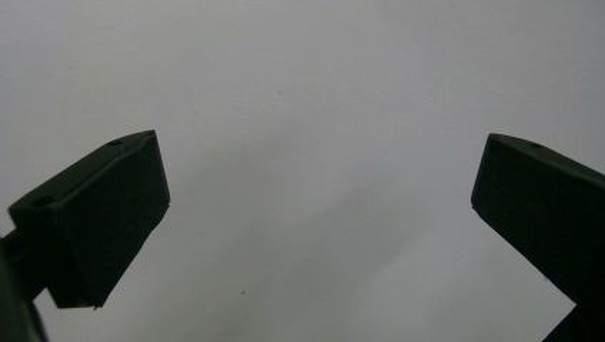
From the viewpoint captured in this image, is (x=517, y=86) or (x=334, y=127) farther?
(x=517, y=86)

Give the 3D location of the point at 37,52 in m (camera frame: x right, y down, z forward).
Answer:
(-0.210, -0.095, 0.244)

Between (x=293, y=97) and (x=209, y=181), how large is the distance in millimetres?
86

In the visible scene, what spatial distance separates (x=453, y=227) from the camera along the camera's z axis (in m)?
0.175

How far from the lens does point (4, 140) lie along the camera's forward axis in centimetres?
20.0

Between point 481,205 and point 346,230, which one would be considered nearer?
point 481,205

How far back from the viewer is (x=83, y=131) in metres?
0.206

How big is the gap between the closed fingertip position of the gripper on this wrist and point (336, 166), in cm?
8.9

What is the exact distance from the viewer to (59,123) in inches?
8.21

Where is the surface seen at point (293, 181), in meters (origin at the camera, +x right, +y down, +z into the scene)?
(-0.006, 0.006, 0.189)

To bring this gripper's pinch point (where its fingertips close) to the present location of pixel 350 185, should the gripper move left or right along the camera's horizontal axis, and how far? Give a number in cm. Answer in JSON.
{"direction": "right", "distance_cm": 2.4}

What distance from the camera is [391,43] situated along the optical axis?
10.20 inches

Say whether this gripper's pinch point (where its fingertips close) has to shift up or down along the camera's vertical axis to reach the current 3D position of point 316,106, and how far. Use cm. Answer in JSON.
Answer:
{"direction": "up", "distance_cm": 4.2}

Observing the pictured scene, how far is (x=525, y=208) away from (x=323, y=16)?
25.4 centimetres

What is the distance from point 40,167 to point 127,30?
5.40 inches

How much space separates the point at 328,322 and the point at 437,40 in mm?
240

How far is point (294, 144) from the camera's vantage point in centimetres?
20.3

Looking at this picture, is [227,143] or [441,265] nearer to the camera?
[441,265]

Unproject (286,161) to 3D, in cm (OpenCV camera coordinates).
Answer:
(-1.0, -0.6, 19.6)

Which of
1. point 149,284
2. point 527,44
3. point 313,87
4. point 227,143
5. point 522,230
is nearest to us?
point 522,230

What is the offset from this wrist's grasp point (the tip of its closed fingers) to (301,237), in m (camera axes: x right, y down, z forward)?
(-0.005, 0.041, 0.063)

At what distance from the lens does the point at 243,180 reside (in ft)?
0.619

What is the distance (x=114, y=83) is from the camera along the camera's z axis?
0.229 metres

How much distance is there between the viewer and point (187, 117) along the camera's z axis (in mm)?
214

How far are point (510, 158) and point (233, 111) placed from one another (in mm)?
177

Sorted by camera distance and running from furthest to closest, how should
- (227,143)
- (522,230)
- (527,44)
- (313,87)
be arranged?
(527,44) > (313,87) > (227,143) > (522,230)

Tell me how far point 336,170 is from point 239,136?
6.8 centimetres
